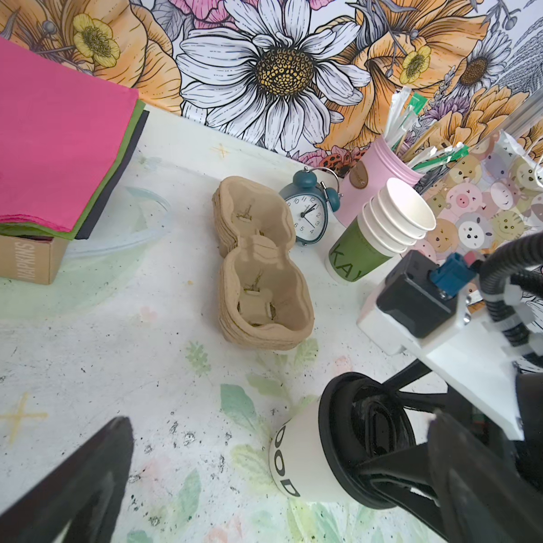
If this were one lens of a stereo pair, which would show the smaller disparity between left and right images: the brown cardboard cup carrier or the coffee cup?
the brown cardboard cup carrier
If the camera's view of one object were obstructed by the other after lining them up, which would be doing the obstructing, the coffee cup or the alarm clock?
the coffee cup
